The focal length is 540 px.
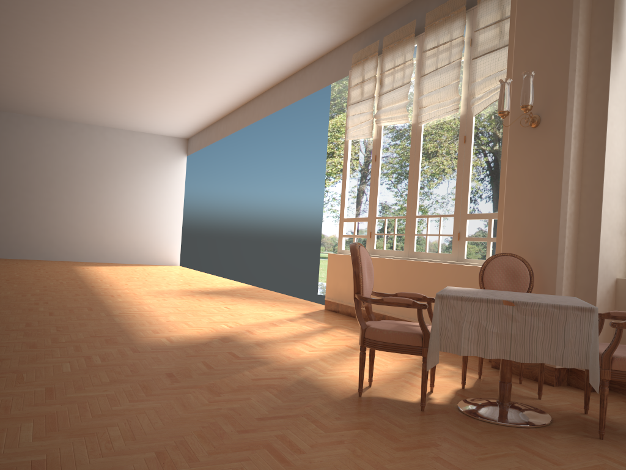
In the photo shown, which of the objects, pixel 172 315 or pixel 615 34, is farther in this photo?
pixel 172 315

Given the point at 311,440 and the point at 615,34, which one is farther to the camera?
the point at 615,34

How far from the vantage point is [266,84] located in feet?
34.9

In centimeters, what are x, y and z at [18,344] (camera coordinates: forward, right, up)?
(411, -224, -78)

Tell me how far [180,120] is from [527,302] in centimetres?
1311

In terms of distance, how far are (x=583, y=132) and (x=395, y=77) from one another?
10.5ft

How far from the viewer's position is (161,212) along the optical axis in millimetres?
16723

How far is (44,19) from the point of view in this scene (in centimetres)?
808

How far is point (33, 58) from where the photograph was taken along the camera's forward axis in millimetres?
9982

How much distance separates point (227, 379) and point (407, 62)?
4.58 meters

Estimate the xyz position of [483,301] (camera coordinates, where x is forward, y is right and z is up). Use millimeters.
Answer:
(2809, 882, -310)

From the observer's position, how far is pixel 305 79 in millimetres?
9396

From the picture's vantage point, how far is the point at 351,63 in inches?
315

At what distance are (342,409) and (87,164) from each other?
14.8 m

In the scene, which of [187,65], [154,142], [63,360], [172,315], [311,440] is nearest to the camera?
[311,440]

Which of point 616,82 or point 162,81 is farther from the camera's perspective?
point 162,81

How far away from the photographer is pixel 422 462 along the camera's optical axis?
2.30 m

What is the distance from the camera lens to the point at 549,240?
13.0ft

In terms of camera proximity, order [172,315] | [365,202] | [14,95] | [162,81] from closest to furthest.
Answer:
[172,315] → [365,202] → [162,81] → [14,95]

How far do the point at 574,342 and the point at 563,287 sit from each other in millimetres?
1323

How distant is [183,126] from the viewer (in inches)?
597

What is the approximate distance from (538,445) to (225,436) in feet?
4.92

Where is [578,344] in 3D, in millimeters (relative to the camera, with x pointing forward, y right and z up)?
(2664, 1302, -507)
